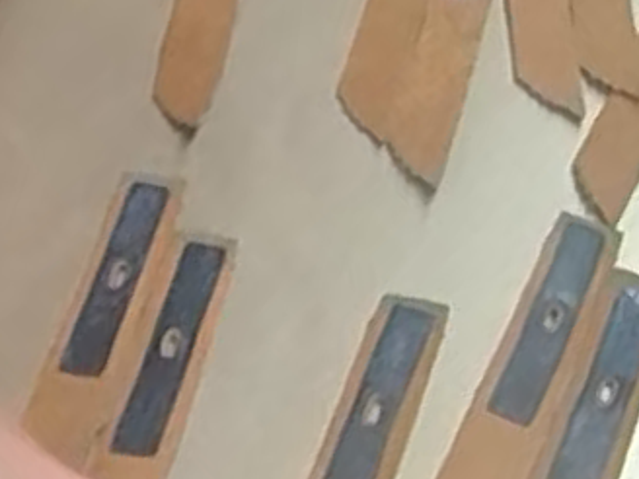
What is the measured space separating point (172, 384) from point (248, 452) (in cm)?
2.4

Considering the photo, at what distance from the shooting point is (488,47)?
0.33 m

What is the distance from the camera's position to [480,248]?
0.29 m

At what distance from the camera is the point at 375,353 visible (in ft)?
0.90

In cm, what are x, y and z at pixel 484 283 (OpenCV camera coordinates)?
(3.8, 1.0, 28.0)

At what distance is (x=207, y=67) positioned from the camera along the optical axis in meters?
0.33

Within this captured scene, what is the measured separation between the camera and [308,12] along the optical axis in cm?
34.1

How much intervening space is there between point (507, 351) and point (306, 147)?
0.08 m

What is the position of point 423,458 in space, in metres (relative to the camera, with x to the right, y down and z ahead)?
(0.022, 0.046, 0.255)

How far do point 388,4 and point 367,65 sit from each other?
0.03m

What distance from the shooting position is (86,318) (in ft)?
0.93

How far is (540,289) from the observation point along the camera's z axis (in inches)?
10.96

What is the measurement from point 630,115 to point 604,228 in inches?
1.56

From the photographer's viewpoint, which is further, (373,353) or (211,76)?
(211,76)

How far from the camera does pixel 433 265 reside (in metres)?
0.29

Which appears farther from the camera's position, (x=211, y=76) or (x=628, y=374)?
(x=211, y=76)

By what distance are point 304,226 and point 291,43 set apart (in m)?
0.06

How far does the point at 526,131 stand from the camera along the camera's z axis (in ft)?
1.01

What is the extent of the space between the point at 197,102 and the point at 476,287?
92mm

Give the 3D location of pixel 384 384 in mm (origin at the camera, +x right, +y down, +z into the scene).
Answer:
(15, 32, 268)

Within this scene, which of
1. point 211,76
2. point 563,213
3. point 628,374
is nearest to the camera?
point 628,374

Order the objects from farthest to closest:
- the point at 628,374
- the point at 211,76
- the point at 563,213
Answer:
the point at 211,76, the point at 563,213, the point at 628,374
